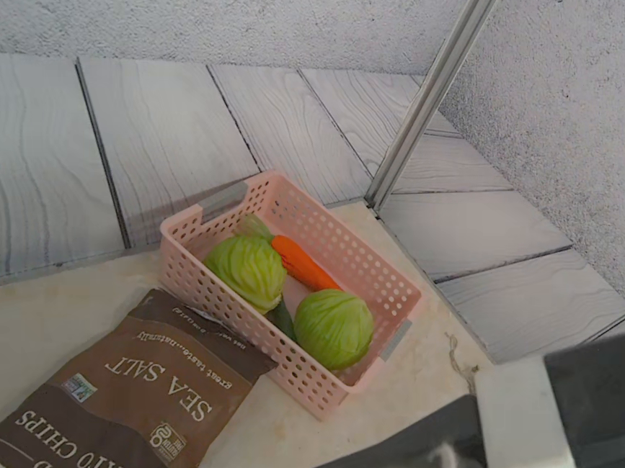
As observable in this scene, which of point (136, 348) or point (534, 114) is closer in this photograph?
point (136, 348)

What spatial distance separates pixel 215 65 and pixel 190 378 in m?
0.49

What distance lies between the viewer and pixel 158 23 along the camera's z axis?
0.71 meters

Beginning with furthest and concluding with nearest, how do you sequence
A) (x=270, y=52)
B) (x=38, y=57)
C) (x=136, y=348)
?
1. (x=270, y=52)
2. (x=38, y=57)
3. (x=136, y=348)

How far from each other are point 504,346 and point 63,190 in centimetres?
65.6

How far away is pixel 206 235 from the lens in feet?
2.10

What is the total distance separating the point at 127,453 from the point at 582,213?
2.215ft

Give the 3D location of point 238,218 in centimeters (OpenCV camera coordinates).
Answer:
(-8.9, -2.0, 67.6)

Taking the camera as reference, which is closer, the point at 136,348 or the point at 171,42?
the point at 136,348

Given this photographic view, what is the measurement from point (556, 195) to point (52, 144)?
27.58 inches

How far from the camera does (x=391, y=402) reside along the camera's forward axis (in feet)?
2.12

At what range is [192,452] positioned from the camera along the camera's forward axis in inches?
19.94

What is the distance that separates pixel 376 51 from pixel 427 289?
17.29 inches

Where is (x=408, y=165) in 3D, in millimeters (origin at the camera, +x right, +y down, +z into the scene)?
(184, -119, 891)

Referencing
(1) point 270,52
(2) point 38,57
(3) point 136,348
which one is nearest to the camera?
(3) point 136,348

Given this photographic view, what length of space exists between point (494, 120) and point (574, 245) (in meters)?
0.25

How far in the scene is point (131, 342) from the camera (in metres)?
0.55

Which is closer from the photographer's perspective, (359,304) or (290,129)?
(359,304)

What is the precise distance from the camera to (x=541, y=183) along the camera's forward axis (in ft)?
2.50

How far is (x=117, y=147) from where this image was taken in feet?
2.15

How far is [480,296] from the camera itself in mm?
804

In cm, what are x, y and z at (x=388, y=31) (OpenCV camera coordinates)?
(14.6, -36.0, 88.7)

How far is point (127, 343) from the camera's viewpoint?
54.5 centimetres
